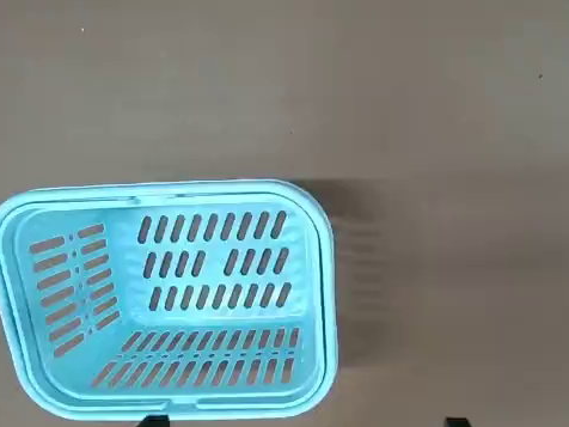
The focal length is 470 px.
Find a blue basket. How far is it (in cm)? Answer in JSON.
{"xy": [179, 298], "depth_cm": 62.5}
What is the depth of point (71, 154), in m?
0.578
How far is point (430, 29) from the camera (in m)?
0.527
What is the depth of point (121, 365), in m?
0.540
